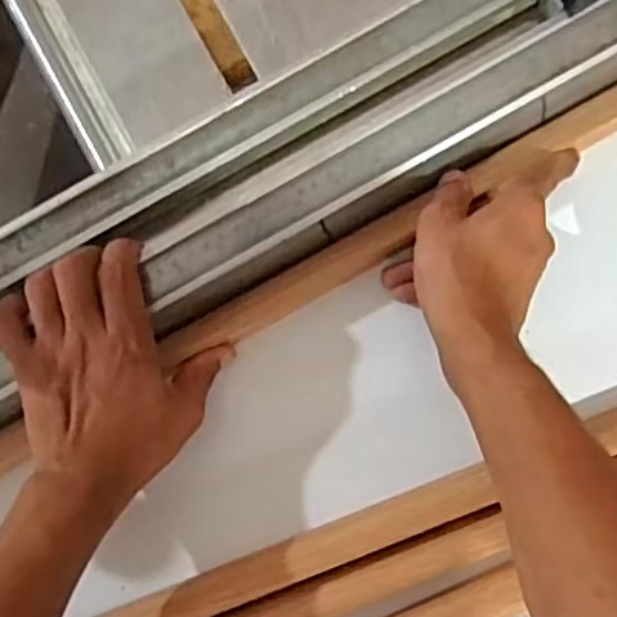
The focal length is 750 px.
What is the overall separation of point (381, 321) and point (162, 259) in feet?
0.453

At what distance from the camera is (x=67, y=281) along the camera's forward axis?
41.5cm

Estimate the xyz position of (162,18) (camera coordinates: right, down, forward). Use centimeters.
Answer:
(-9.6, -18.8, 54.7)

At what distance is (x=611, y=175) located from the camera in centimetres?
48.3

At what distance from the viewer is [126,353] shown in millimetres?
410

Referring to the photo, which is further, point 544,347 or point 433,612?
point 544,347

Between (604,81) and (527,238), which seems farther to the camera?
(604,81)

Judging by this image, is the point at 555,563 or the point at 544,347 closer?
the point at 555,563

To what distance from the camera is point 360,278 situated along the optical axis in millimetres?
478

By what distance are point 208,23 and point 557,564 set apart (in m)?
0.414

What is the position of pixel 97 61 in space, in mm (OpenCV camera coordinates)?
(-140, -160, 545)

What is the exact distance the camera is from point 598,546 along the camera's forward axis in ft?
0.962

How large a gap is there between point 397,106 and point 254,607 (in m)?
0.301

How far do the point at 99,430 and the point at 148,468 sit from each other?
1.40 inches

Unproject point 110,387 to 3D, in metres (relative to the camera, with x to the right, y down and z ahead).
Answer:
(-0.107, 0.044, 0.411)

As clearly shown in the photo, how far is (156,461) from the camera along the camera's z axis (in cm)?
42.7

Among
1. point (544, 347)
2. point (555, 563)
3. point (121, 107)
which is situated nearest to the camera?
point (555, 563)

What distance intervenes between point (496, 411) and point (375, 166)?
163mm

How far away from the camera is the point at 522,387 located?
14.10 inches

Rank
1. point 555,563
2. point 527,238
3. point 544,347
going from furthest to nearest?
1. point 544,347
2. point 527,238
3. point 555,563

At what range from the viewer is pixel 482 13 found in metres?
0.453

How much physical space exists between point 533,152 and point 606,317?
109 millimetres

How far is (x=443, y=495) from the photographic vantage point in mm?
434
